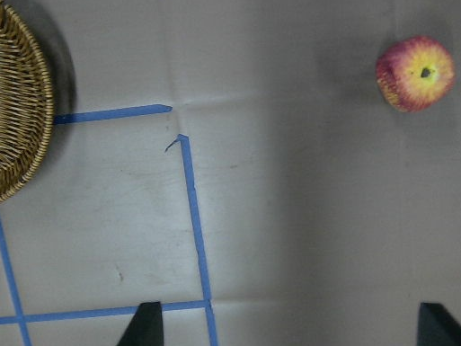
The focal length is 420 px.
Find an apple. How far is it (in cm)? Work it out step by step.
Pixel: (415, 69)
Opposite edges: (400, 43), (431, 104)
Size in the image = √((431 - 400)² + (104 - 43)²) = 68 px
Physical size ≈ 6.5 cm
Distance from the camera = focal length × physical size / size in the image = 420 × 6.5 / 68 = 40.1 cm
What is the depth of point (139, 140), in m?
0.466
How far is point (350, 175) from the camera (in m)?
0.468
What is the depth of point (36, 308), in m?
0.517
